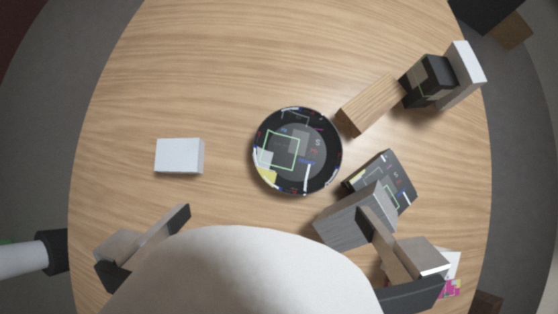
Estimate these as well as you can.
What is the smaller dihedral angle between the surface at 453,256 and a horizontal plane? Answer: 0°
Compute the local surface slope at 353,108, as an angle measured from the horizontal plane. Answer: 0°
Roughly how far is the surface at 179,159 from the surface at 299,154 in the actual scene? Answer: 13.8 cm
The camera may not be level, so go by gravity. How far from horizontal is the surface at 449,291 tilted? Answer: 19°
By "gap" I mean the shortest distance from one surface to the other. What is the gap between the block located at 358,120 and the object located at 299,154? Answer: 1.9 cm
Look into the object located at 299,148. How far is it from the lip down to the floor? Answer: 1.5 cm
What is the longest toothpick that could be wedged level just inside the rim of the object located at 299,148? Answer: 10.0 cm
